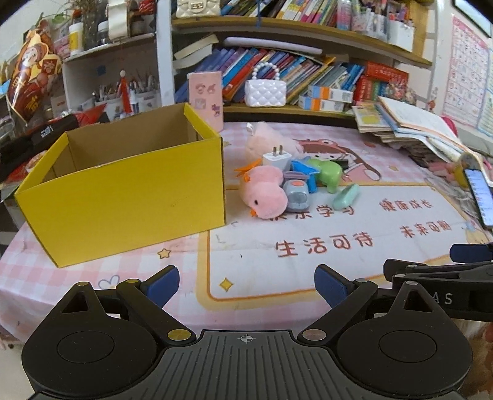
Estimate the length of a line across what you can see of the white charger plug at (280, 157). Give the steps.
True size ≈ 4.1 cm
Endpoints: (266, 153), (291, 161)
Apparent size = √((291 - 266)² + (161 - 153)²) = 26 px
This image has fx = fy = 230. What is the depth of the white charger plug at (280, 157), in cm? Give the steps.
Distance = focal length · true size / apparent size = 230 · 4.1 / 26 = 36.3 cm
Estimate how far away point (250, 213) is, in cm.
29.7
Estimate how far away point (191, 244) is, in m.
0.266
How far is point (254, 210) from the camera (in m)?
0.291
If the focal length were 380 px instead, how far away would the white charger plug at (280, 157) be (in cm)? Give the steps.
Distance = focal length · true size / apparent size = 380 · 4.1 / 26 = 59.9 cm
